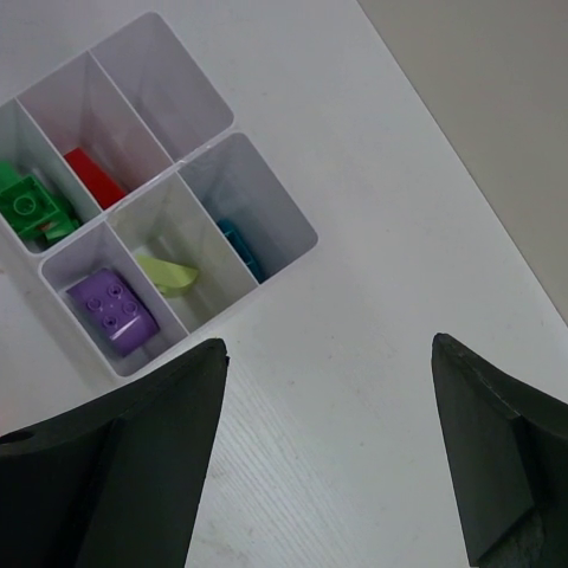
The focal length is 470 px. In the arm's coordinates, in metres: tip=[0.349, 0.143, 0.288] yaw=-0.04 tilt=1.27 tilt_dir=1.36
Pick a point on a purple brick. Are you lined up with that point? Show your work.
Purple brick: at (102, 296)
Going straight down, the gripper lands at: (186, 417)
Offset right in the image ≈ -0.073 m
Offset up in the image ≈ 0.077 m
Image right, in the arm's axes = (cos(yaw), sin(yaw)) = (cos(-0.04), sin(-0.04)) = (0.999, -0.040)
Image up, in the arm's axes = (-sin(yaw), cos(yaw)) = (0.040, 0.999)
Move = offset right × image right + offset up × image up = -0.073 × (0.999, -0.040) + 0.077 × (0.040, 0.999) = (-0.070, 0.080) m
Target = tip + move = (0.349, 0.143) + (-0.070, 0.080) = (0.279, 0.223) m
Distance to move = √((-0.070)² + 0.080²) = 0.106 m
Lined up (within 0.02 m)? 0.106 ≥ 0.02, so no
